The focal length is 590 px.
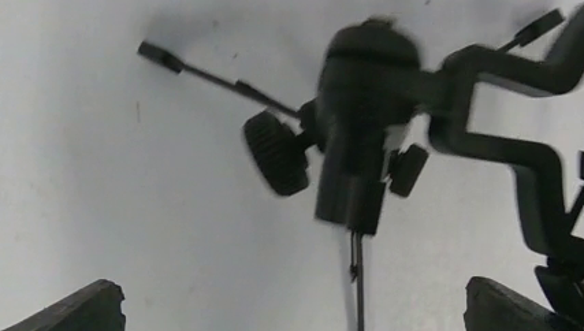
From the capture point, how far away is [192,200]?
0.973 ft

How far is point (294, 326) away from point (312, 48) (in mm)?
138

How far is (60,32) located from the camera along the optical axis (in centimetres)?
30.7

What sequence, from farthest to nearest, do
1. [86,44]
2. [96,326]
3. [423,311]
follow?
[86,44], [423,311], [96,326]

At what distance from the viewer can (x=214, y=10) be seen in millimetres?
301

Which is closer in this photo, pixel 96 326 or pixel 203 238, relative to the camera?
pixel 96 326

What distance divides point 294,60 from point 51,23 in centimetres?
12.6

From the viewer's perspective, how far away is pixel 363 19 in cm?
29.5

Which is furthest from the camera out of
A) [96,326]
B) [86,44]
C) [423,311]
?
[86,44]

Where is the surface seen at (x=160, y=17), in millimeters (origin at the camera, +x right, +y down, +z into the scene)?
(-66, -74, 303)

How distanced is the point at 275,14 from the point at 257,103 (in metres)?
0.04

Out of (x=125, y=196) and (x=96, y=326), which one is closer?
(x=96, y=326)

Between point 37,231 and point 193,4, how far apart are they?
0.461ft

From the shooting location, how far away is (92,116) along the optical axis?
0.994 feet

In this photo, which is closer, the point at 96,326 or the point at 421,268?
the point at 96,326

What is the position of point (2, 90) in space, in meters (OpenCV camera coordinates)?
(-0.149, -0.038, 0.307)

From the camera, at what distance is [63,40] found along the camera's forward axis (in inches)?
12.06

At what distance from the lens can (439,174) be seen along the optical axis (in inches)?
11.34

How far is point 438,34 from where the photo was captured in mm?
292

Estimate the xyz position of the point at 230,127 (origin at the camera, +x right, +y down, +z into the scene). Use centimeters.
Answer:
(-3.1, -1.8, 29.7)

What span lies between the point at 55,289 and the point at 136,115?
0.325 ft

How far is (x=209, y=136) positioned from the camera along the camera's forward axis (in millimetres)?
298

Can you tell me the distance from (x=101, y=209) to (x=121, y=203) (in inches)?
0.42
